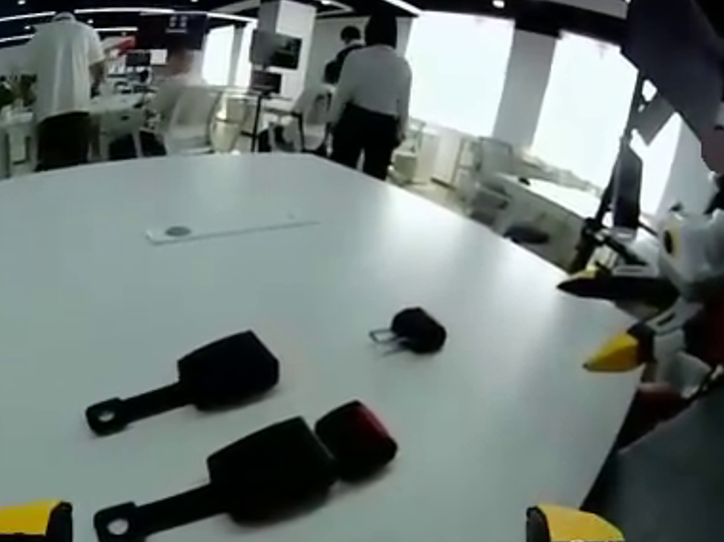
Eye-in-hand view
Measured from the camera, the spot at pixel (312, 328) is 42 centimetres away.
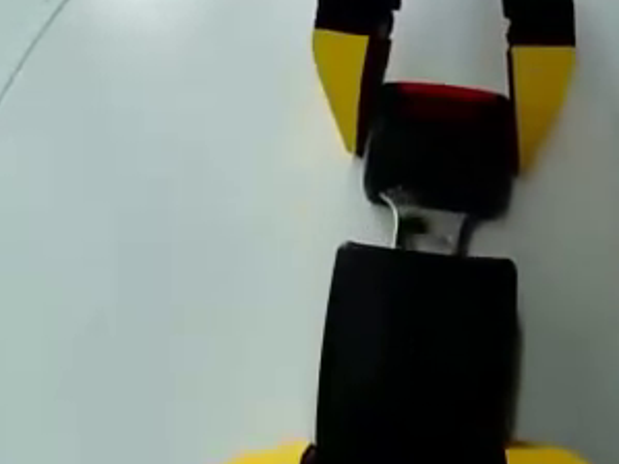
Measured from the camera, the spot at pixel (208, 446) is 13 centimetres away.
